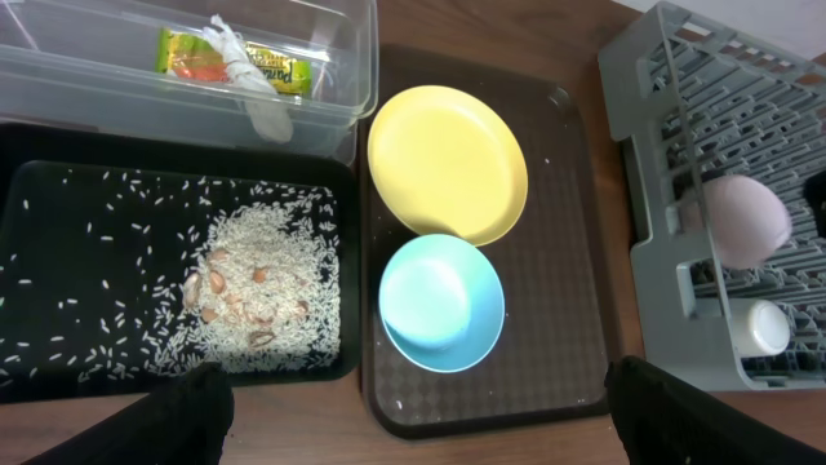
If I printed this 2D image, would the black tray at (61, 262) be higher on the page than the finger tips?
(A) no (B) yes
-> B
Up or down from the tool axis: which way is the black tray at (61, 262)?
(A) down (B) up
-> A
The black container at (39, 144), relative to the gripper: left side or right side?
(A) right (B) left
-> B
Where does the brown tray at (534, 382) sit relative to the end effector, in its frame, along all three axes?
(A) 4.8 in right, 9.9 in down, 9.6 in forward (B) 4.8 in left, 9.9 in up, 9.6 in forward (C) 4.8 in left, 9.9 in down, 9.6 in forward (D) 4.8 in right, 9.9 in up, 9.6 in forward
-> A
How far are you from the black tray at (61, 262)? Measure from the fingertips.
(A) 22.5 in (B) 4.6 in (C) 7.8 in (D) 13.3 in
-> D
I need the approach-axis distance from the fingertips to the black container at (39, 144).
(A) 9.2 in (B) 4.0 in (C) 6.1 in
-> A
